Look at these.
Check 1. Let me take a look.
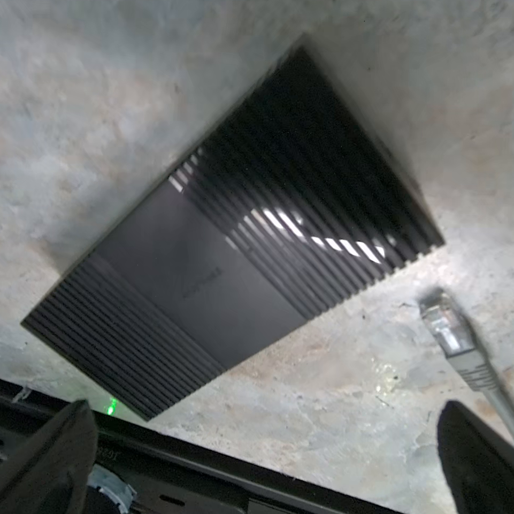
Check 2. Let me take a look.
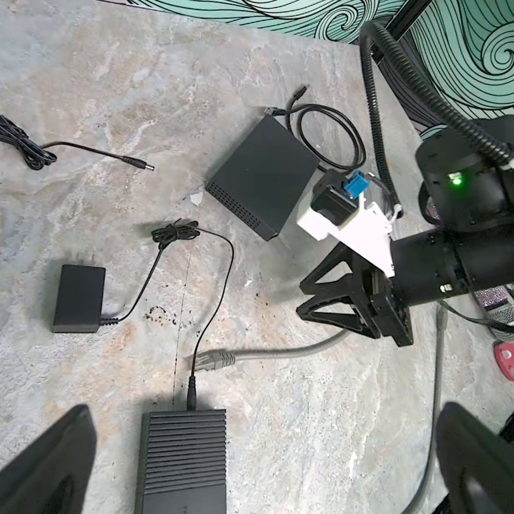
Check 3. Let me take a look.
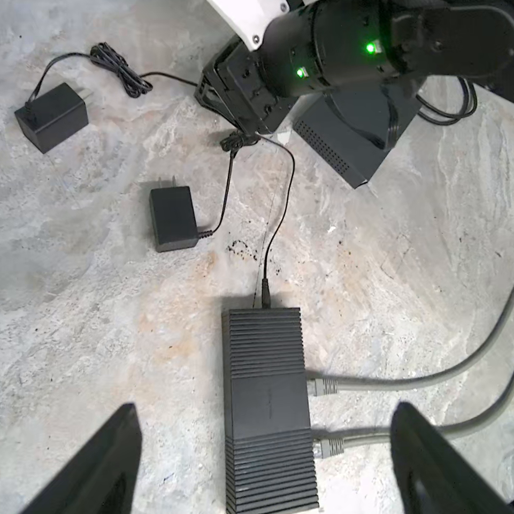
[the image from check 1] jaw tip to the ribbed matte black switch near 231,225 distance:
5.1 cm
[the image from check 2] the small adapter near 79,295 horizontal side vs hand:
Left
